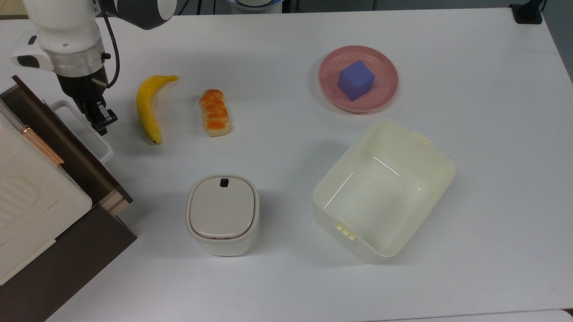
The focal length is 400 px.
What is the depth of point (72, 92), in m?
0.652
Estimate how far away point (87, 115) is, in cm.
71.8
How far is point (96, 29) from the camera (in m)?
0.601
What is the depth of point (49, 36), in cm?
56.3
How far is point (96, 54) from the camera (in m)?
0.614
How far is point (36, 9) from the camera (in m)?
0.524
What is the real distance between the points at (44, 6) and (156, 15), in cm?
14.3
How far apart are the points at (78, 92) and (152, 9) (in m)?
0.194
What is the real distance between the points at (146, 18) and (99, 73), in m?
0.131
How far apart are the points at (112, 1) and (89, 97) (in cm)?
16.9
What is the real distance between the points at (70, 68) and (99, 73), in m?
0.053
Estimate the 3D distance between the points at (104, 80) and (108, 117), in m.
0.066
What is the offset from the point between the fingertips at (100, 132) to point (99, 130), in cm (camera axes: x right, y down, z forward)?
0.9, -0.2, -2.5
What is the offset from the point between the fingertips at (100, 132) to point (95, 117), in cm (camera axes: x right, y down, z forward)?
1.6, -2.4, -5.7
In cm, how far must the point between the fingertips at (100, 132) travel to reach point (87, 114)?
7.6
